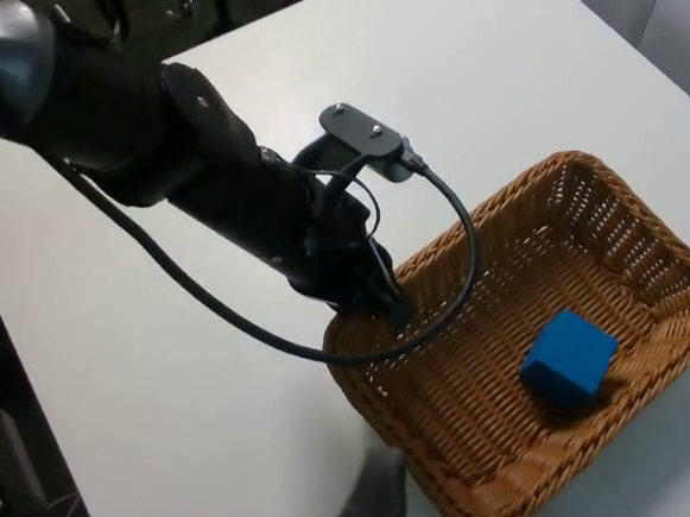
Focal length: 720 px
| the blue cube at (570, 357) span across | 60 mm |
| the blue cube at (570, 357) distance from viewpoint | 552 mm |
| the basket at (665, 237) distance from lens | 604 mm |
